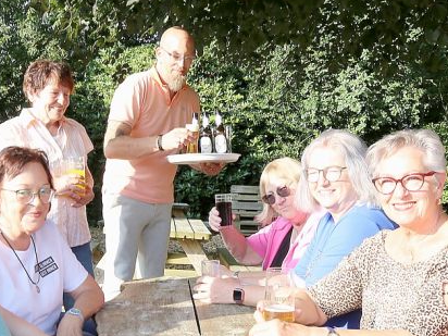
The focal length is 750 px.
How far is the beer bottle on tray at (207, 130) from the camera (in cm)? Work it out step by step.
Edges: (203, 113), (206, 154)
Actual span ≈ 22.6 cm
Span in the image = √((206 − 203)² + (154 − 113)²) = 41 px
Distance = focal length × actual span / span in the image = 750 × 22.6 / 41 = 413.4 cm
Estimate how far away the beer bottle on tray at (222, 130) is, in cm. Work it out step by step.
Edges: (219, 111), (222, 153)
Actual span ≈ 23.3 cm
Span in the image = √((222 − 219)² + (153 − 111)²) = 42 px
Distance = focal length × actual span / span in the image = 750 × 23.3 / 42 = 416.1 cm
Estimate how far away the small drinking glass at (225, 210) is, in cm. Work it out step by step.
Edges: (222, 193), (225, 226)
Actual span ≈ 18.1 cm
Span in the image = √((225 − 222)² + (226 − 193)²) = 33 px
Distance = focal length × actual span / span in the image = 750 × 18.1 / 33 = 411.4 cm
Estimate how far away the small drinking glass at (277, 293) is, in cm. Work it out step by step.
Edges: (281, 271), (281, 321)
Actual span ≈ 16.3 cm
Span in the image = 321 − 271 = 50 px
Distance = focal length × actual span / span in the image = 750 × 16.3 / 50 = 244.5 cm
